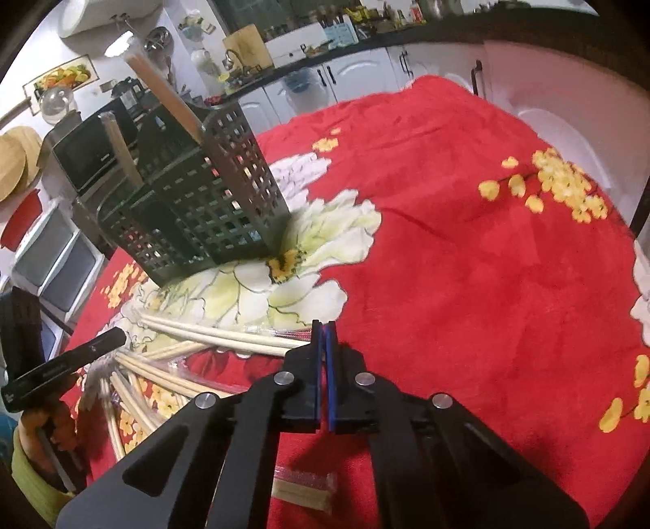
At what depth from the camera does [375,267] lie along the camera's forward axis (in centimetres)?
15.0

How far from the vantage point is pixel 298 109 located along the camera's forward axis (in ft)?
4.627

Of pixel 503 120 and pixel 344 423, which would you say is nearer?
pixel 344 423

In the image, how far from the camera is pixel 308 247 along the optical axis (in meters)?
0.190

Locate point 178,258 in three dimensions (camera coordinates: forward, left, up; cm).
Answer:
(21.6, 14.1, 0.9)

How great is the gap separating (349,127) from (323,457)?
14.65 inches

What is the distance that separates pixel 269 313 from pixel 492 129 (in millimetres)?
298

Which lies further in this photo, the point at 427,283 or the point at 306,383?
the point at 427,283

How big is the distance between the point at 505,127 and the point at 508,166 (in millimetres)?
109

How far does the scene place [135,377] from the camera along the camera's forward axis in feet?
0.540

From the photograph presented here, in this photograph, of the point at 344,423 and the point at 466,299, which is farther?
the point at 466,299

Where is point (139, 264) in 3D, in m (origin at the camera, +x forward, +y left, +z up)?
(0.227, 0.207, 0.003)

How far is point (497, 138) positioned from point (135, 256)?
41.0 centimetres

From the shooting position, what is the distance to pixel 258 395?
2.69 inches

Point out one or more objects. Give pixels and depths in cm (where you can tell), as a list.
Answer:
- microwave [89, 154]
- cloth [487, 265]: 12.1 cm

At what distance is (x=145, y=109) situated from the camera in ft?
3.010

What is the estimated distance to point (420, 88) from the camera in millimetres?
364

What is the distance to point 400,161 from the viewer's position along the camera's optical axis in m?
0.217
